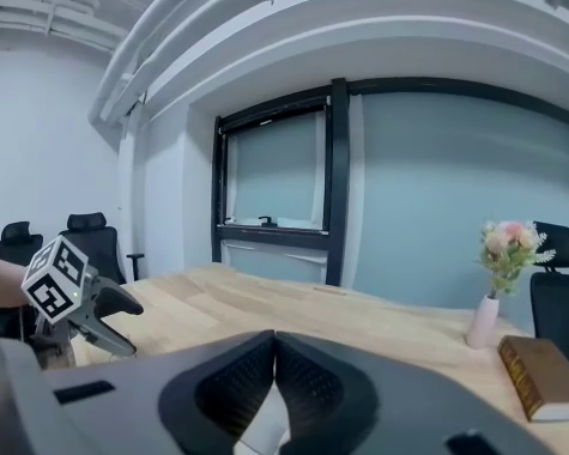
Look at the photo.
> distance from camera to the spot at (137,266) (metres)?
1.129 m
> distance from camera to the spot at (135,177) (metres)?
1.337 m
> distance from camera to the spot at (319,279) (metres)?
1.042 m
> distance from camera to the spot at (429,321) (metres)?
0.401 m
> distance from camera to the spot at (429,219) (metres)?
0.777 m
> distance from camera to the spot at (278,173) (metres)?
1.166 m
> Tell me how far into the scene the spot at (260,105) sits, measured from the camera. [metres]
1.123 m
